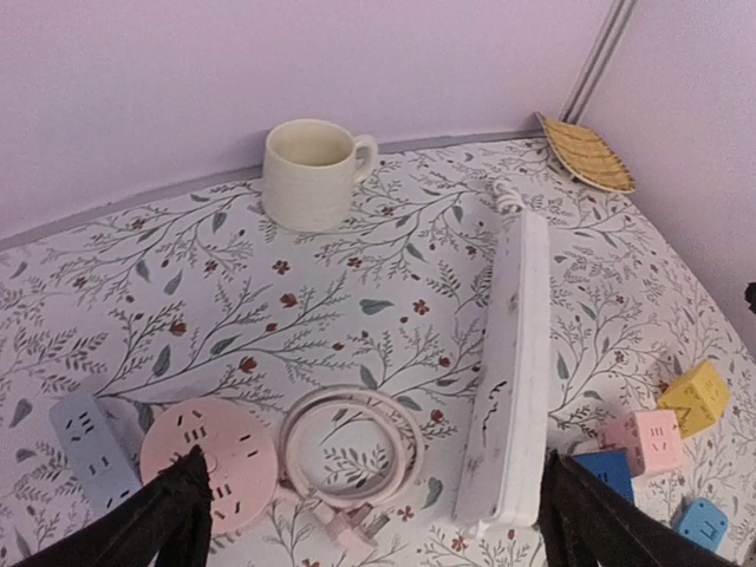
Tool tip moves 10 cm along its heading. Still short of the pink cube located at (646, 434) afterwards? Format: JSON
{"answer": true}

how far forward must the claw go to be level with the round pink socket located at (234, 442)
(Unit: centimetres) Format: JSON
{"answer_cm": 11.9}

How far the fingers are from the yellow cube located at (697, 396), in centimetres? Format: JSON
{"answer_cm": 41.0}

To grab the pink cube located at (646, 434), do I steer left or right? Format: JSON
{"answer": "right"}

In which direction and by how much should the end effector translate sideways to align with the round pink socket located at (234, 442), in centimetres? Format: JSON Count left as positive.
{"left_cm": 9.9}

